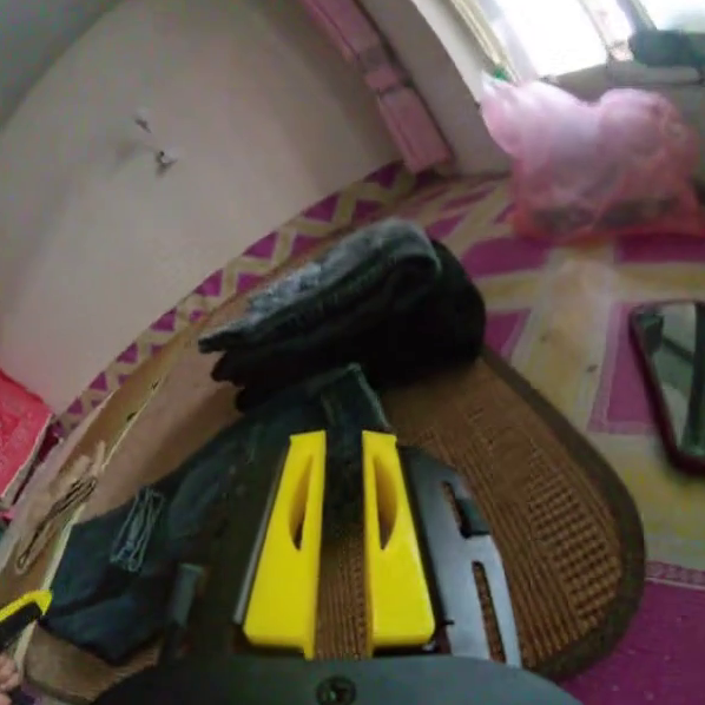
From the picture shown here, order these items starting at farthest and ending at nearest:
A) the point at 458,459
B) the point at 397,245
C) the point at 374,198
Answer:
the point at 374,198, the point at 397,245, the point at 458,459

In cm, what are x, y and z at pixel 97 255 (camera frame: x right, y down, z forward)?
(-160.5, -71.9, 177.5)

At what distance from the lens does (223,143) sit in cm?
163.8

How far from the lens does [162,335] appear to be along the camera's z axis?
203.1 cm

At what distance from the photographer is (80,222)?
65.90 inches

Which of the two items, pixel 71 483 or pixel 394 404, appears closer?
pixel 394 404

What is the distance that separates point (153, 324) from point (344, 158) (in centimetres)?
153.8

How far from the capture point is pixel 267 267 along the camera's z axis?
6.326 ft

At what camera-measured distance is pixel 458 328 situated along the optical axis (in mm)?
355

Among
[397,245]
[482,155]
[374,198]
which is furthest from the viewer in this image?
[374,198]

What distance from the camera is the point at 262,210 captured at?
181.1cm

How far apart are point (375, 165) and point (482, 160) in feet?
2.21

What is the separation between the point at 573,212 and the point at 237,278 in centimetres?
180.7

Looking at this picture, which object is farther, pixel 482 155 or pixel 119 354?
pixel 119 354

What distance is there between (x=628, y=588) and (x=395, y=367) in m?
0.31

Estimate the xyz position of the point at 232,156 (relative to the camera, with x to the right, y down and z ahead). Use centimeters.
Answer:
(-64.0, -112.3, 167.4)

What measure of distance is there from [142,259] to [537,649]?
2.34m

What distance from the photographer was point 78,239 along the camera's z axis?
1.71 metres

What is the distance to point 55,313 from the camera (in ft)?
6.11

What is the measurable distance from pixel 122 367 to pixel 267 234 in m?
1.40

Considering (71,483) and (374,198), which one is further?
(374,198)

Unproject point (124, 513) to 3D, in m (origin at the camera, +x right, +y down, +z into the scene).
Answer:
(-0.409, 0.261, 0.458)

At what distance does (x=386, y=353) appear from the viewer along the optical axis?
0.39m
